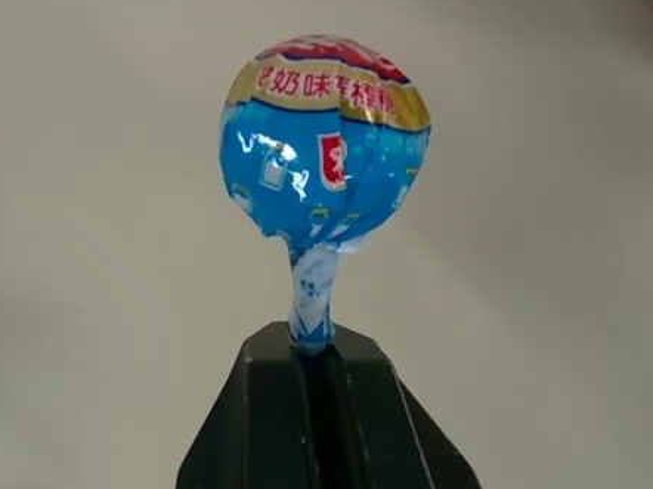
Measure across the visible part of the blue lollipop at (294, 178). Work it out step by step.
True size ≈ 2.7 cm
Endpoints: (220, 140), (381, 224)
Apparent size = √((381 - 220)² + (224 - 140)²) = 182 px
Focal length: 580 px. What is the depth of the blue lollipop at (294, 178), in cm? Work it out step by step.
Distance = focal length × true size / apparent size = 580 × 2.7 / 182 = 8.6 cm
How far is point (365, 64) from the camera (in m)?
0.09
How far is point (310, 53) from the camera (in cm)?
8.7
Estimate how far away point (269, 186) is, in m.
0.08
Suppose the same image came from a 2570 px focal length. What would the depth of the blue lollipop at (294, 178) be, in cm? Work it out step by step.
Distance = focal length × true size / apparent size = 2570 × 2.7 / 182 = 38.1 cm
